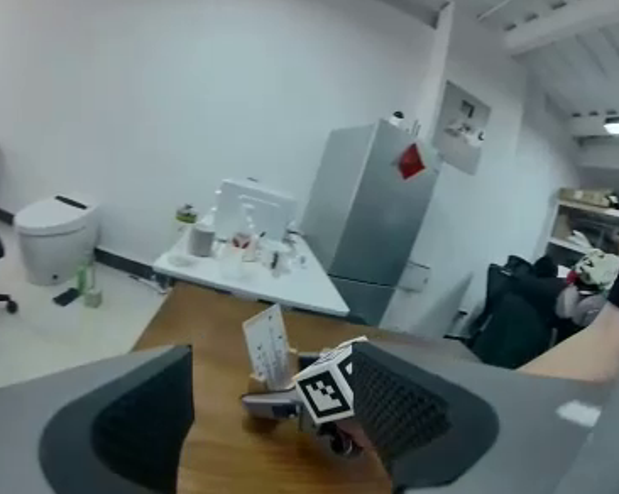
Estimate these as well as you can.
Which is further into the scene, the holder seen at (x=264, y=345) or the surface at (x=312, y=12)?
The surface at (x=312, y=12).
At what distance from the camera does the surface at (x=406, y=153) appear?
1.29 m.
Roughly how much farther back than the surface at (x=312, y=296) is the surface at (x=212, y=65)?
0.59 m.
